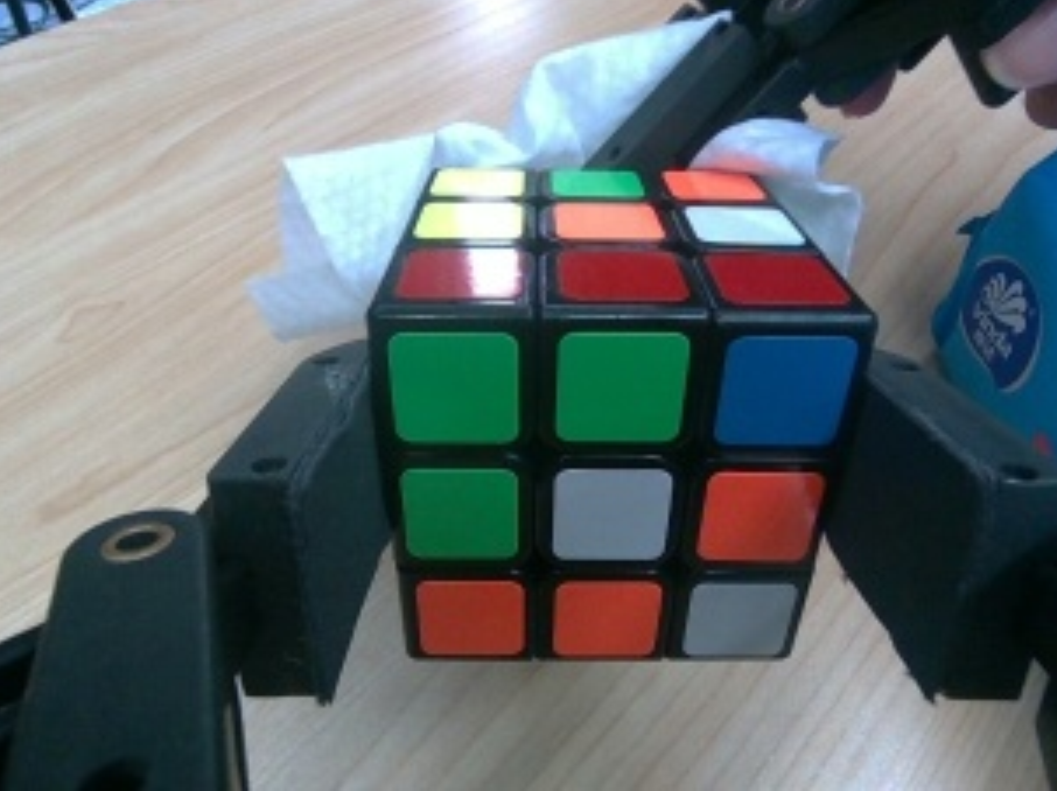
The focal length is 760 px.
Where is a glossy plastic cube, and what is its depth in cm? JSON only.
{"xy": [621, 411], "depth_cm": 8.5}
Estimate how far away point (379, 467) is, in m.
0.088
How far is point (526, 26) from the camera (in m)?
0.346
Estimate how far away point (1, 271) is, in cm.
24.8
